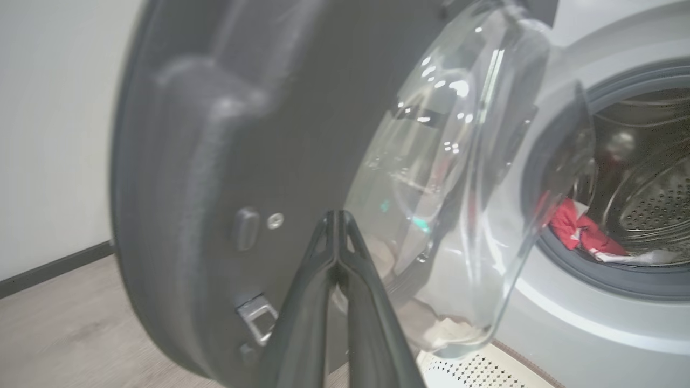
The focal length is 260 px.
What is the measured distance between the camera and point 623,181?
399 mm

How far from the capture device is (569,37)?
33.8cm

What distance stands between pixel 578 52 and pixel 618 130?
130 mm

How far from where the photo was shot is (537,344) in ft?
1.682

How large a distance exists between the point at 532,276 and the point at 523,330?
125 mm

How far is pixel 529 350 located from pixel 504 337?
1.90 inches

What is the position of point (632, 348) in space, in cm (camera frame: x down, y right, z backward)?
(23.9, 47.6, -40.6)

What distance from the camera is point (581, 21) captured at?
32.3cm

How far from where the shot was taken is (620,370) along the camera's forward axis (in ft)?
1.405

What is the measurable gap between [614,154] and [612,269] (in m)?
0.190

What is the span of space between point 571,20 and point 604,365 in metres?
0.566

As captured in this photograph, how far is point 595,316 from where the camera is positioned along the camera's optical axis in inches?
17.37

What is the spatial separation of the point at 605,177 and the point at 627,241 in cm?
12.1

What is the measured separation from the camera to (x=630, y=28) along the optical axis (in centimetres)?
29.9

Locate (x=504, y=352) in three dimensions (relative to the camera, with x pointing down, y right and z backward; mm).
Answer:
(286, 306, -497)

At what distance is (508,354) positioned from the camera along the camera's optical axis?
19.39 inches

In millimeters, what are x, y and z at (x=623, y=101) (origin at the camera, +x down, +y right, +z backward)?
(-138, 373, -335)

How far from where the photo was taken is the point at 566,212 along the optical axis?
482mm
